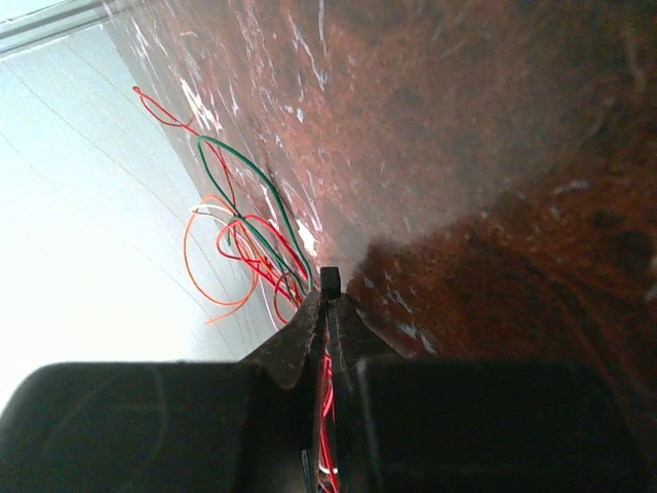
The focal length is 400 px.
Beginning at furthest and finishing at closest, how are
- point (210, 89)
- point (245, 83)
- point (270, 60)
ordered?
1. point (210, 89)
2. point (245, 83)
3. point (270, 60)

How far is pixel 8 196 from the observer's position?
24.86 inches

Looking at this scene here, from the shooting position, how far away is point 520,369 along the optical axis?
1.32 inches

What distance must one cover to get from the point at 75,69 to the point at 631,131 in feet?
2.645

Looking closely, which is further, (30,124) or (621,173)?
(30,124)

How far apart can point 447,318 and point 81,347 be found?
769 millimetres

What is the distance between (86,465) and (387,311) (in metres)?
0.091

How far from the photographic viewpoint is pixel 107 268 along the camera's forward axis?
2.254 feet

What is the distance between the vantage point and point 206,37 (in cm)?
12.9

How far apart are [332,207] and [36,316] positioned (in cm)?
74.6

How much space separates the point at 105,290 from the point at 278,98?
70.7 centimetres

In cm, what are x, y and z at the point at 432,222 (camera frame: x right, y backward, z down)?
(1.7, -6.6, -0.4)

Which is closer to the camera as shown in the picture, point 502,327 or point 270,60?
point 502,327

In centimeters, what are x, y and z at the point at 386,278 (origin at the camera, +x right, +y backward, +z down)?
(1.4, -10.0, 0.7)

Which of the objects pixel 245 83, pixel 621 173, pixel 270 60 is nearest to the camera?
pixel 621 173

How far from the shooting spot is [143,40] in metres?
0.274

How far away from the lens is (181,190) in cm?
71.0

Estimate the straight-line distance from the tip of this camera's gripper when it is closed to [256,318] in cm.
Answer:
65.4

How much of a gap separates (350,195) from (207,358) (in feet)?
2.419

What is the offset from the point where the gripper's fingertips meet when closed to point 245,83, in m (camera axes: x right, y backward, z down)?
(-0.019, 0.031, -0.067)

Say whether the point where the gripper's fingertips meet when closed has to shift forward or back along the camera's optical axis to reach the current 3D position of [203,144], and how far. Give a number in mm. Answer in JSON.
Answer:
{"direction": "forward", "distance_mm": 137}

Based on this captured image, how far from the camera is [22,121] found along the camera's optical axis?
629mm

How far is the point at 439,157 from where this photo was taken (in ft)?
0.182

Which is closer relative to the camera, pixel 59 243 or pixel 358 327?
pixel 358 327

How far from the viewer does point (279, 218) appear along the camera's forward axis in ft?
0.585

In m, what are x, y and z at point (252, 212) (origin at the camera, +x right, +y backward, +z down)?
(-0.048, -0.245, -0.023)

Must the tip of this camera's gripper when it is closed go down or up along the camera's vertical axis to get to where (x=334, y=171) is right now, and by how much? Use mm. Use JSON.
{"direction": "up", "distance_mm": 36}
